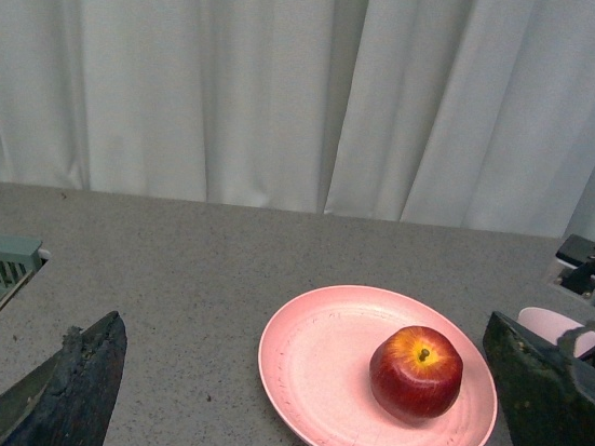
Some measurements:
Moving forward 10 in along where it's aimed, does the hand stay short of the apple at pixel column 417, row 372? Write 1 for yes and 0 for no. 0
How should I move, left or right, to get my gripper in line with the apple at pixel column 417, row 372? right
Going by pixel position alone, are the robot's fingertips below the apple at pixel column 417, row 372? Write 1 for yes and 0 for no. 0
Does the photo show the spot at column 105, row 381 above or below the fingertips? below
